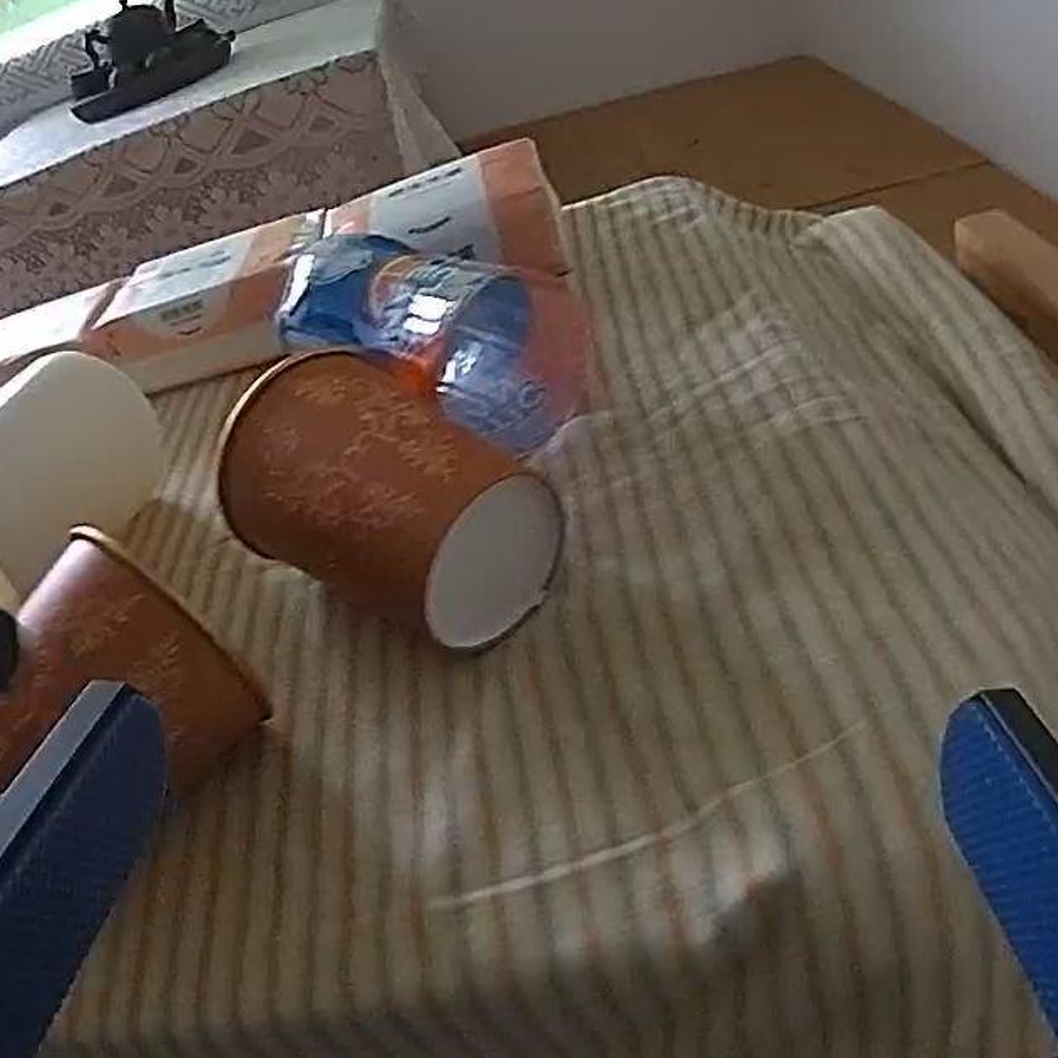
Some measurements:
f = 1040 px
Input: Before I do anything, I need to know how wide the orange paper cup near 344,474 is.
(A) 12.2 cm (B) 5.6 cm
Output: (B)
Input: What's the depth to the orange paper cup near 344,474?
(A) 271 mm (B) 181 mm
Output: (A)
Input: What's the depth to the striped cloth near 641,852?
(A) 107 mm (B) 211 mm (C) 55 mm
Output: (B)
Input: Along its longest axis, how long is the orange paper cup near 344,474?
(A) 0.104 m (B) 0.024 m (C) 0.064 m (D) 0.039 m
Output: (A)
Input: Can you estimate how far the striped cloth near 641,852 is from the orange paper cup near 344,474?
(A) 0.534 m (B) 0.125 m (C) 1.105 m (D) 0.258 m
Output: (B)
